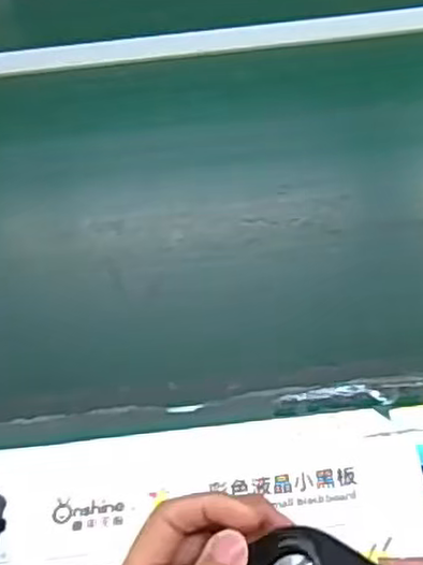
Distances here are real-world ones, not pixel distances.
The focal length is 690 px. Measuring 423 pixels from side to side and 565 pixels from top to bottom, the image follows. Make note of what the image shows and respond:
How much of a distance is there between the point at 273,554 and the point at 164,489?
178 mm

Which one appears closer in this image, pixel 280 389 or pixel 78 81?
pixel 280 389

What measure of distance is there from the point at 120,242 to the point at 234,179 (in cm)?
35.5

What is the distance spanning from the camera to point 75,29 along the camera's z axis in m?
1.467

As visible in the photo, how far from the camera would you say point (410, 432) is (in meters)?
0.527

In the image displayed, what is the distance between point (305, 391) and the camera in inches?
22.02

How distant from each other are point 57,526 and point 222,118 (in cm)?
62.5

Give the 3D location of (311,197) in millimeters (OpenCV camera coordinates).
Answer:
(106, -90, 715)

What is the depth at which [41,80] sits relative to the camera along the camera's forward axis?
3.127ft

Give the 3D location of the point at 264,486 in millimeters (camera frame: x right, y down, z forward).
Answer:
(41, 149, 524)

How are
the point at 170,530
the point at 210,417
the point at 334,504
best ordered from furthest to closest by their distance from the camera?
the point at 210,417 → the point at 334,504 → the point at 170,530

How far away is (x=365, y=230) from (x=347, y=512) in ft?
0.929

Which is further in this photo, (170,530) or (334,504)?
(334,504)

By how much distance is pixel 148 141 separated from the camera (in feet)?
3.212

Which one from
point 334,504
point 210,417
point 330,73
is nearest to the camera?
point 334,504

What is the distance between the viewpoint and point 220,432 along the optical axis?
0.559m

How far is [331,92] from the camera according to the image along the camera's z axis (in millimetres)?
957

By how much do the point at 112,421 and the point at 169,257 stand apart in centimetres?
18.4

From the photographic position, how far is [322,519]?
504 millimetres

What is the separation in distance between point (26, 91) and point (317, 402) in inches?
24.27

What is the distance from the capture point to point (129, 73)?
963mm

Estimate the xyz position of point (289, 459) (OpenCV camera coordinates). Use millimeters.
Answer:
(60, 133, 535)

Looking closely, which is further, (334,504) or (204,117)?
(204,117)
